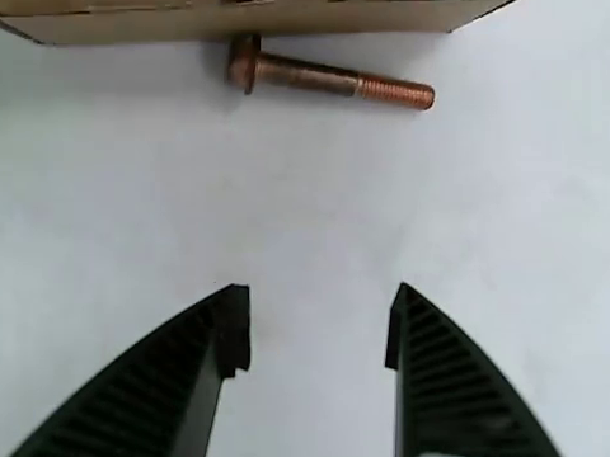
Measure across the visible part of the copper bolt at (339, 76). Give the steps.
Actual span ~ 7.5 cm
Opposite edges: (229, 61), (433, 90)
Apparent span = sqrt((433 - 229)**2 + (90 - 61)**2) = 206 px
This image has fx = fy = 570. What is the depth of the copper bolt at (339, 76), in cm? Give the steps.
Depth = focal length * actual span / apparent span = 570 * 7.5 / 206 = 20.8 cm
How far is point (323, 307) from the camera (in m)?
0.22
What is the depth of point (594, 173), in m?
0.22
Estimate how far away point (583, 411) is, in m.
0.23
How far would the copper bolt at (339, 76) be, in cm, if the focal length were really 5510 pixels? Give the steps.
Depth = focal length * actual span / apparent span = 5510 * 7.5 / 206 = 200.6 cm
